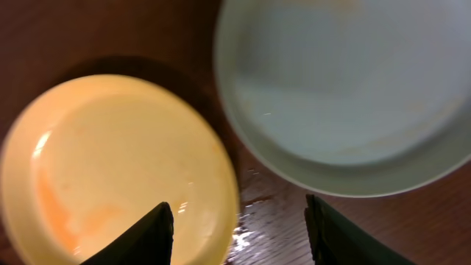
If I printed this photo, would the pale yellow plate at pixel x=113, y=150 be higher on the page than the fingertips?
yes
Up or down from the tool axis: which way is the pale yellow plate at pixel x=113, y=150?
down
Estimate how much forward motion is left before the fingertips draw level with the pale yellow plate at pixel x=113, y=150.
about 93 millimeters
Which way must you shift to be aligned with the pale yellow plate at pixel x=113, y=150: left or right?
left
